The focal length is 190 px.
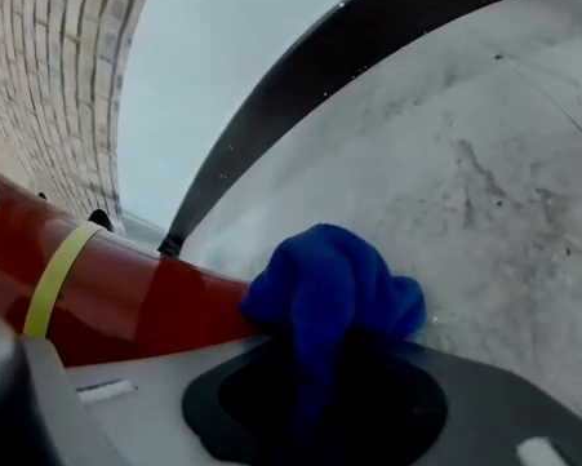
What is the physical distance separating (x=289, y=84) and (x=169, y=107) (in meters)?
0.302

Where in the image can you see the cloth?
[329, 283]

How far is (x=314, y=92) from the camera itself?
25.0 cm

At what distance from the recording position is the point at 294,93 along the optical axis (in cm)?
26.3

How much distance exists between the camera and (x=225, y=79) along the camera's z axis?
28.8 centimetres

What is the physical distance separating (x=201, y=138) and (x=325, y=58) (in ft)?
1.071

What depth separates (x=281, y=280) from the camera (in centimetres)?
9.8

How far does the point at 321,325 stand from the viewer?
0.266 ft

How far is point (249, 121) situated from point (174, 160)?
0.309 meters

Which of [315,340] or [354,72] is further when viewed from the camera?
[354,72]

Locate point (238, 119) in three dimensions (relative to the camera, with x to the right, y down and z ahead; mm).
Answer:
(-104, -212, 337)

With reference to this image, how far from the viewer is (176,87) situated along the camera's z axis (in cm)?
32.5

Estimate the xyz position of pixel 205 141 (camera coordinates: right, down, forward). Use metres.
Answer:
(-0.201, -0.209, 0.419)

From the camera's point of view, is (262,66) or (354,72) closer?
(354,72)

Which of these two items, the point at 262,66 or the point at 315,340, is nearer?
the point at 315,340

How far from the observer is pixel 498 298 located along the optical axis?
0.207ft

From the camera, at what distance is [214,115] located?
1.173 feet
